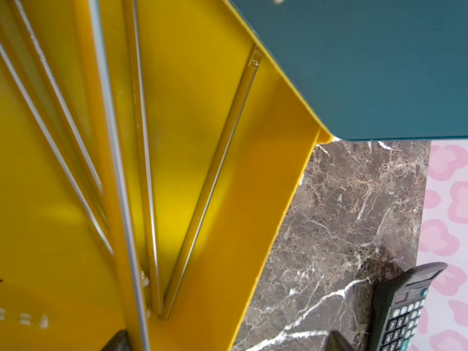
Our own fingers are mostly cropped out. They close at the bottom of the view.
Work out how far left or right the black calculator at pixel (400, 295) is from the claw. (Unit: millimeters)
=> right: 216 millimeters
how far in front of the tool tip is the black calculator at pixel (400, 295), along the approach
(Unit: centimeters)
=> 18.7 centimeters
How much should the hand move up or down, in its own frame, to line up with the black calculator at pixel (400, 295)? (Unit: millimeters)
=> down: 175 millimeters
